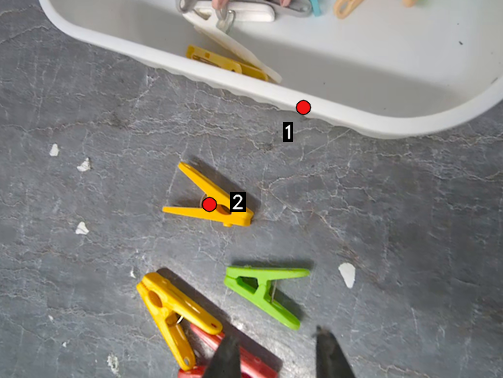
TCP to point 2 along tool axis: 4.0 inches
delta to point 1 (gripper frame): 0.5 inches to the right, 1.9 inches up, 2.6 inches forward
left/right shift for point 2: 1.5 inches to the left
